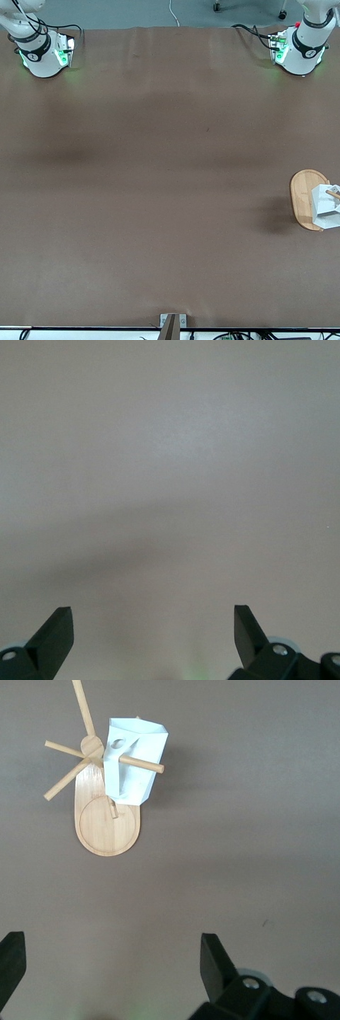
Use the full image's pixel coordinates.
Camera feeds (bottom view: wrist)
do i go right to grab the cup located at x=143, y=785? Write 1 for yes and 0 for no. 1
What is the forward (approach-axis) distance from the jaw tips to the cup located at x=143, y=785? 26.7 cm
